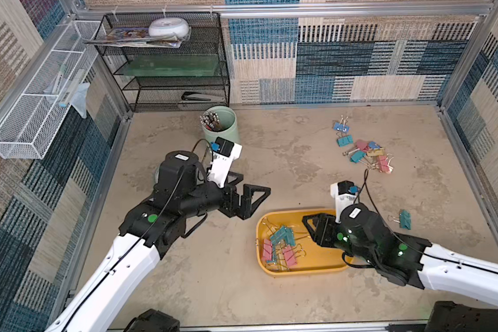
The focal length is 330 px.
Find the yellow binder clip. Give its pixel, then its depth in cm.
(282, 265), 84.7 cm
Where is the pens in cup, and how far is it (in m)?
(210, 120), 0.954 m
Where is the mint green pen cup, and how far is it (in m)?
(228, 130), 0.963 m
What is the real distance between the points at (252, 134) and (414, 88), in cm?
61.8
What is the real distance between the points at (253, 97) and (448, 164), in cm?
70.0
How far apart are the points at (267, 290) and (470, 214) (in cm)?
61.8
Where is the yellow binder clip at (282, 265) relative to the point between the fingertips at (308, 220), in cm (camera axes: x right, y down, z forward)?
-6.2, 12.4, 4.1
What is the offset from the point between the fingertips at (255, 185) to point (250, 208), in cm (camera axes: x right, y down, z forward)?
-0.6, 3.5, -7.3
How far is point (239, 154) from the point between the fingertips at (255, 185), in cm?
10.3
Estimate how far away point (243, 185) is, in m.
0.639
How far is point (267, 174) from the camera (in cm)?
104.8
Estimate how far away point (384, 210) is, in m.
0.968
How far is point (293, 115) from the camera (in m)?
1.211
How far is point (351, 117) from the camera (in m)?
1.199
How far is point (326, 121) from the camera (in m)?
1.184
